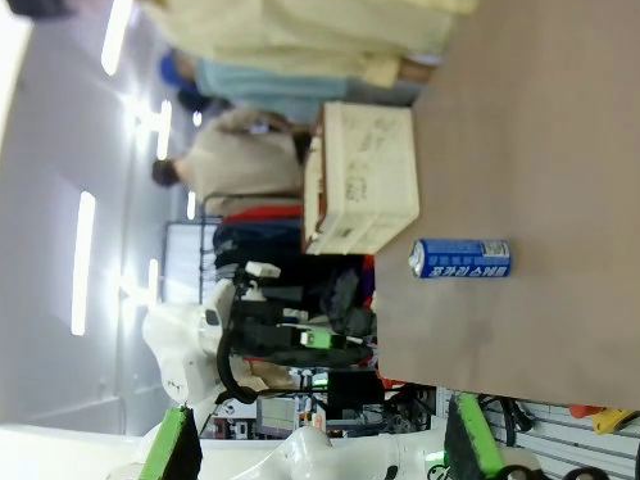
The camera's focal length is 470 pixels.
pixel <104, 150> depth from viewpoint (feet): 10.4
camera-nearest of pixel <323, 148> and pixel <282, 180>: pixel <323, 148>
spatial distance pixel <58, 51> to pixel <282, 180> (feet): 5.6
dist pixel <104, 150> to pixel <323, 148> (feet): 9.2
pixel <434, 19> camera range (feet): 2.5
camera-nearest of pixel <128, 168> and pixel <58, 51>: pixel <58, 51>
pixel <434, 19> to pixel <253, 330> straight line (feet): 2.0
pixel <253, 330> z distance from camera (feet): 2.2
